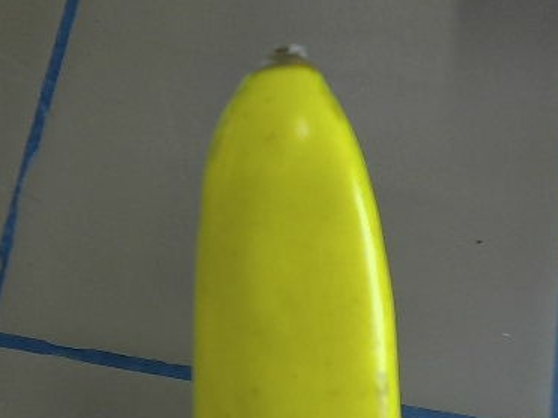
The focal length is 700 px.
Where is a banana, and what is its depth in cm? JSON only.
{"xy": [295, 352], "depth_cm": 11.4}
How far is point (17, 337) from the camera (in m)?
0.494
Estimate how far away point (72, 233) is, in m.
0.510
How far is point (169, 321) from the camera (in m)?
0.493
